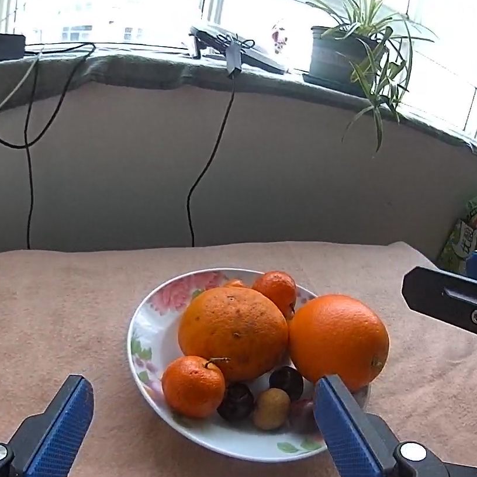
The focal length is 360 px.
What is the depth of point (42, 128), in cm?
38.8
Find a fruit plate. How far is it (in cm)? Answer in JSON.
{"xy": [153, 348], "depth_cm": 24.2}
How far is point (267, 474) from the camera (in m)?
0.195
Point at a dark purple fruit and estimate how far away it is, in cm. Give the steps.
Pixel: (238, 406)
Endpoints: (229, 422), (246, 385)
Apparent size = √((246 − 229)² + (422 − 385)²) = 41 px
Actual size ≈ 2.6 cm
Depth = focal length × actual size ÷ apparent size = 360 × 2.6 ÷ 41 = 22.8 cm
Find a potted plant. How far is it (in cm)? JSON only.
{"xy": [364, 52], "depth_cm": 41.4}
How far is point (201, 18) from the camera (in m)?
0.975
